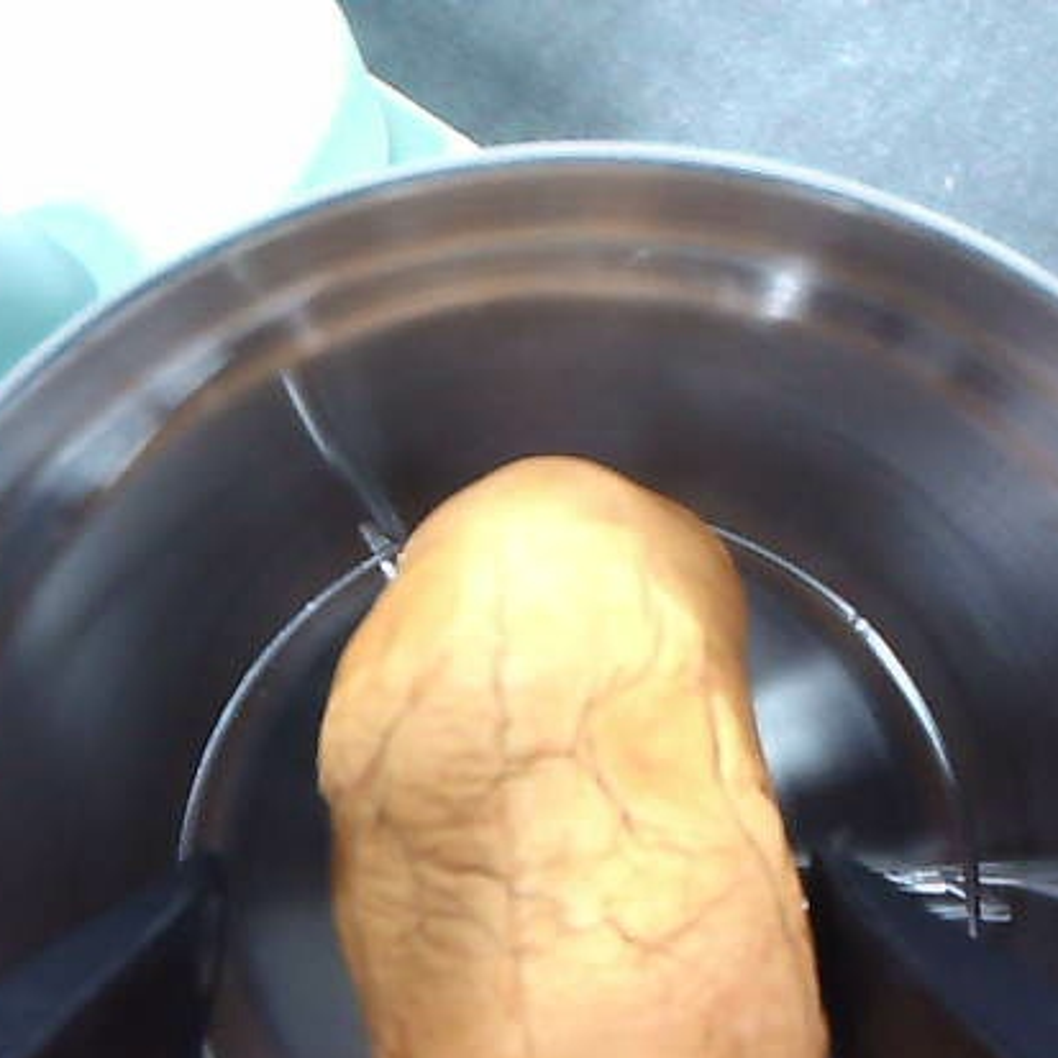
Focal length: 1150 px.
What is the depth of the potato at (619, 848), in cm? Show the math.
Real size ≈ 3.9 cm
Edges: (336, 905), (779, 817)
Size in pixels = sqrt((779 - 336)^2 + (905 - 817)^2) = 452 px
Depth = focal length * real size / size in pixels = 1150 * 3.9 / 452 = 9.9 cm
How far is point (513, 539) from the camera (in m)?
0.102
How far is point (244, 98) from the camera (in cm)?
17.5
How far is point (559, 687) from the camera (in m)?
0.098
